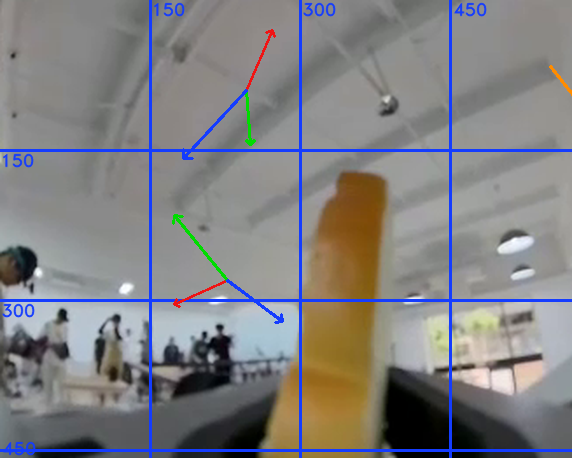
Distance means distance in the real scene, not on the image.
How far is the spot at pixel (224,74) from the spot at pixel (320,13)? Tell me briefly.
1.08 metres

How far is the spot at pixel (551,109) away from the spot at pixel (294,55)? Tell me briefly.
Best guess: 3.28 metres.

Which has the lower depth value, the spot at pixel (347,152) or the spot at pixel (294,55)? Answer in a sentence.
That would be the spot at pixel (294,55).

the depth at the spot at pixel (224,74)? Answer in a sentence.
It's 2.48 metres away.

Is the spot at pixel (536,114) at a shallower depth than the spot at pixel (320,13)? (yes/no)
no

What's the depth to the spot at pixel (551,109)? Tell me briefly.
Maybe 2.15 metres.

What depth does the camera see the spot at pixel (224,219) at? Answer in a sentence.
That's 5.28 metres.

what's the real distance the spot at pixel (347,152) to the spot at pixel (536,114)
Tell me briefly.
About 2.71 metres.

